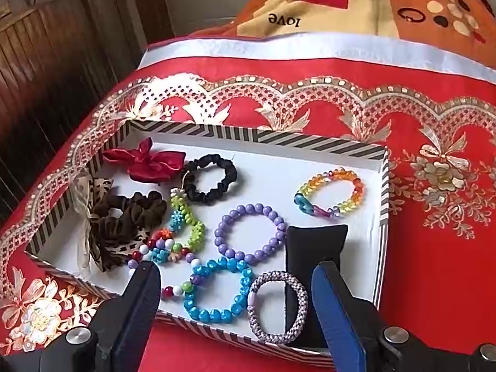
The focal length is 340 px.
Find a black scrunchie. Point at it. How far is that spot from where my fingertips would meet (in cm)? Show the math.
Where the fingertips would meet: pixel (233, 276), depth ≈ 12.9 cm
Black scrunchie: pixel (214, 194), depth ≈ 35.5 cm
Forward = object depth - fingertip depth = 35.5 - 12.9 = 22.6 cm
Right of the fingertips ≈ -1.8 cm
Down from the fingertips ≈ -2.5 cm
Distance = √(forward² + right² + down²) = √(22.6² + (-1.8)² + (-2.5)²) = 22.8 cm
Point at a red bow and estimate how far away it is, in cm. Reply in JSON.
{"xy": [147, 167], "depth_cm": 37.1}
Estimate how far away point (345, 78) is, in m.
0.425
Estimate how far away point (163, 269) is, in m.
0.307
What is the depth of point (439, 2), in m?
0.458
